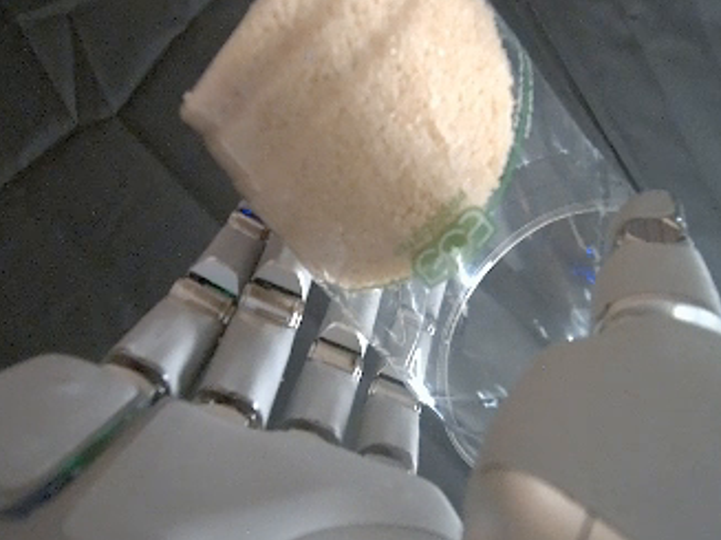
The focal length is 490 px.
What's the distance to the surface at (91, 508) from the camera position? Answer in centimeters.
Around 5.7 centimeters
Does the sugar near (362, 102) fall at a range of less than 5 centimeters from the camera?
No
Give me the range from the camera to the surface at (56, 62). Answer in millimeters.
Around 450 millimeters
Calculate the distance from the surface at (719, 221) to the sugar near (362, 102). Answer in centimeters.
Around 71.1 centimeters
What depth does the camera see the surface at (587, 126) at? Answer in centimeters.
Around 57.5 centimeters
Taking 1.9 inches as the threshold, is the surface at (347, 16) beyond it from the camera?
Yes
